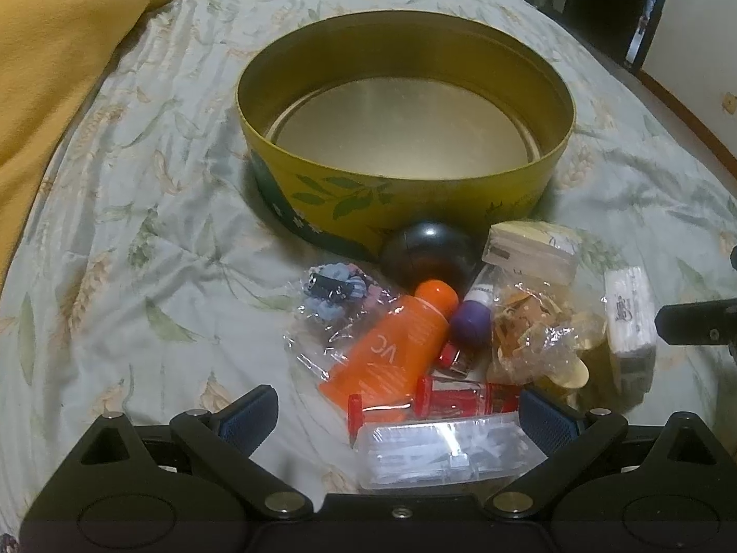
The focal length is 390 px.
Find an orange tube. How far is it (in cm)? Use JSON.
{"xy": [398, 351], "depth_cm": 22.1}
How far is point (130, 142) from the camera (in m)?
0.31
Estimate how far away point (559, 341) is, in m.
0.18
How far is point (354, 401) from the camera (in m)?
0.21
